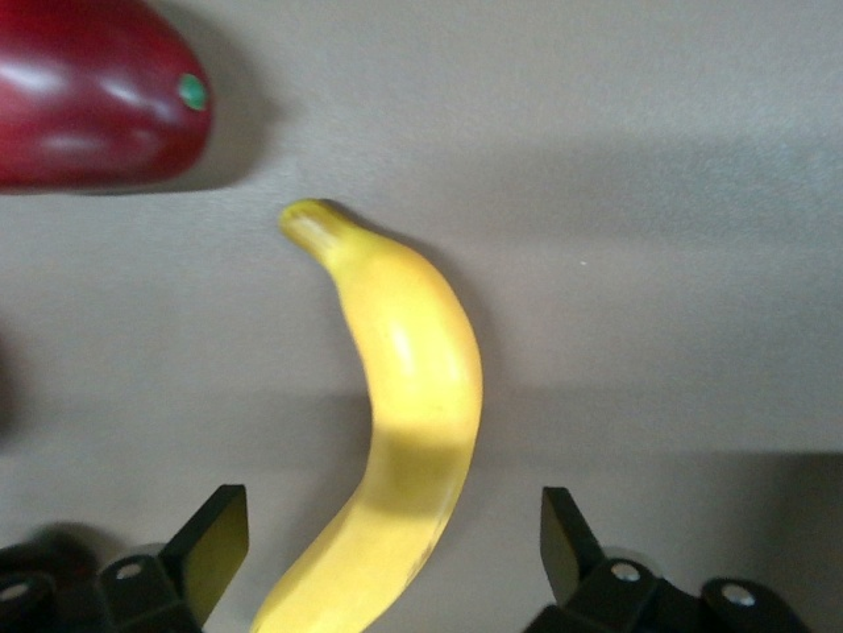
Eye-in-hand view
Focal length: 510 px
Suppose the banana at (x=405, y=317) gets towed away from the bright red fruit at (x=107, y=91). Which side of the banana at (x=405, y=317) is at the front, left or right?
right

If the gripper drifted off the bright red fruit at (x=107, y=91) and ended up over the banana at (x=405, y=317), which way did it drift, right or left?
right

